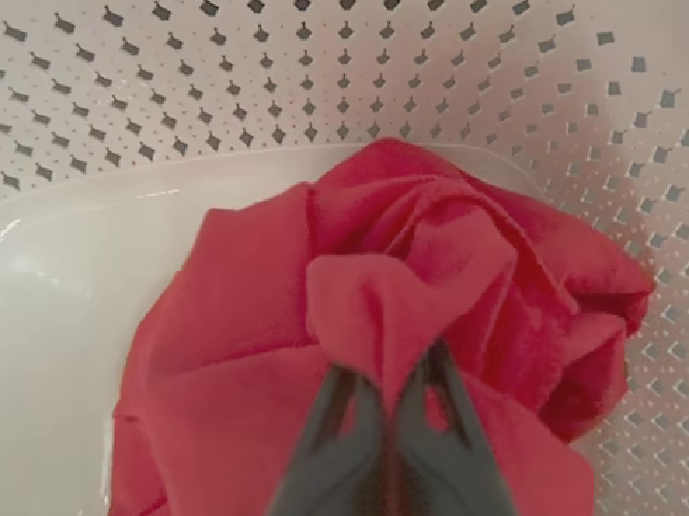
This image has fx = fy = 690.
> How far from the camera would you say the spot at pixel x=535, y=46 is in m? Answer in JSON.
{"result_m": 0.19}
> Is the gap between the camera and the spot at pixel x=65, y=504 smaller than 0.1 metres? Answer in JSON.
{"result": false}
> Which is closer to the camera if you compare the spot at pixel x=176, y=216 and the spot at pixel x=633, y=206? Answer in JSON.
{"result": "spot at pixel x=633, y=206"}
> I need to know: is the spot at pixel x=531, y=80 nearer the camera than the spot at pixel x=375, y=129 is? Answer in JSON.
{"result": true}
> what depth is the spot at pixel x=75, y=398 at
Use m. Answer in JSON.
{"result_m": 0.26}
